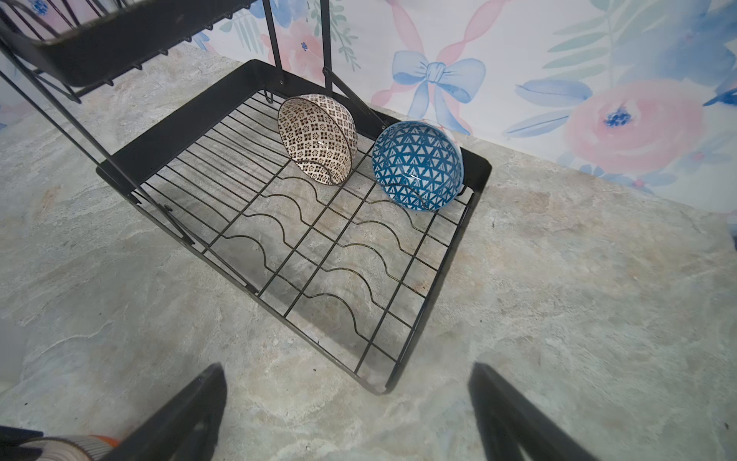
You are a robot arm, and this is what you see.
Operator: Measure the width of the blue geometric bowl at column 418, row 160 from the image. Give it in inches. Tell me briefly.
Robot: The estimated width of the blue geometric bowl at column 418, row 160 is 4.6 in.
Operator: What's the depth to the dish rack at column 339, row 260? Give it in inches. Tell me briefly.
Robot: The dish rack at column 339, row 260 is at a depth of 12.8 in.
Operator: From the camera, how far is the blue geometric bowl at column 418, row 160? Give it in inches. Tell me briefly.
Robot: The camera is separated from the blue geometric bowl at column 418, row 160 by 12.6 in.
